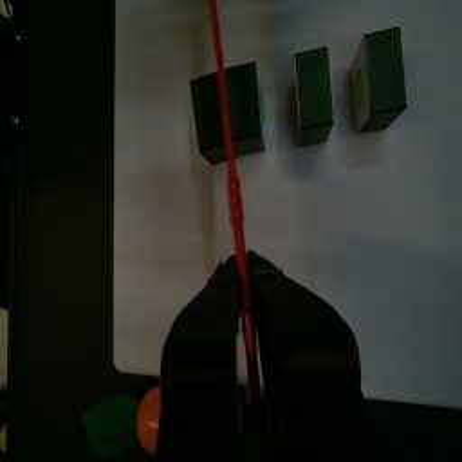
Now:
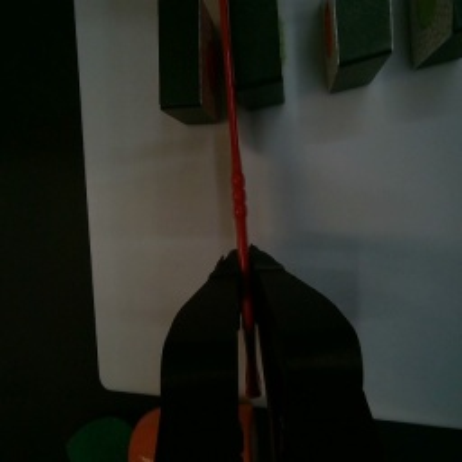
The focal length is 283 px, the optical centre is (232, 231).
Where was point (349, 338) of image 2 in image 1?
on the gripper
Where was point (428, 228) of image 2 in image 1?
[369, 245]
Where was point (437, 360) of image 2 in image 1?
[378, 346]
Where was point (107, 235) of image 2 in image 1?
[127, 243]
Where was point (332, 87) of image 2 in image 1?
[300, 142]
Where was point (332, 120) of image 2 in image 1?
[301, 164]
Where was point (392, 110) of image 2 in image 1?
[343, 160]
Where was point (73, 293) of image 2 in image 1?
[95, 290]
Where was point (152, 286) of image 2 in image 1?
[161, 285]
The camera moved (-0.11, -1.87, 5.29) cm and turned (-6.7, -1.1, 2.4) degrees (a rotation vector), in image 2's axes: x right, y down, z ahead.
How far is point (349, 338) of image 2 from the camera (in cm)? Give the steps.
In image 1: it moves with the camera, so can't triangulate
Depth ≈ 7.3 cm
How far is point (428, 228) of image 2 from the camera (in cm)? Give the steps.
In image 1: (369, 245)
Lens distortion: small
Corrected for the turn = (369, 245) rotated by (6.7, 1.1, -2.4) degrees = (376, 206)
Parallax in x = 376 - 428 = -52 px
Pixels from centre = 376 - 232 = 144 px
Depth = (focal length * move right - pixels from centre * move ahead) / parallax = (283 * (-0.11) - 144 * 5.29) / (-52) = (-31.13 - 761.76) / (-52) = -792.89 / (-52) = 15.2 cm
